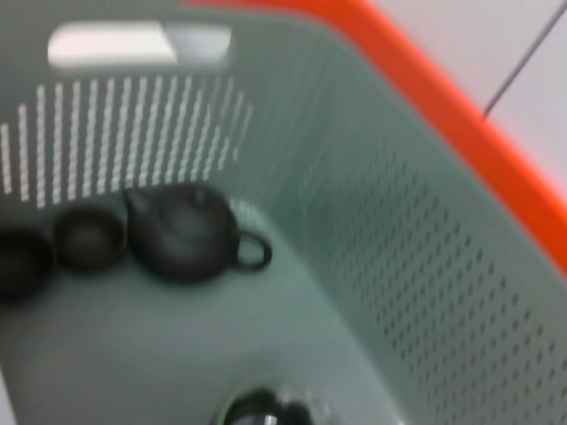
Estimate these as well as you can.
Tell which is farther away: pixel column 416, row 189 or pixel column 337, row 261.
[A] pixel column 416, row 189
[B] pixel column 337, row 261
B
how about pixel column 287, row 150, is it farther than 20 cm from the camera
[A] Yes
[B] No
A
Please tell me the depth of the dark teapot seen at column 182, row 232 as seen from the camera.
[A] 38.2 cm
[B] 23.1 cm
A
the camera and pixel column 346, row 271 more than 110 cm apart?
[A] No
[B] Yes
A
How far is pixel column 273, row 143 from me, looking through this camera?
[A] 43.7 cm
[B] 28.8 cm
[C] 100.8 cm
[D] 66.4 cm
A
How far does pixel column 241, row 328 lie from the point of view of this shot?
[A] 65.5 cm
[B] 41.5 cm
B
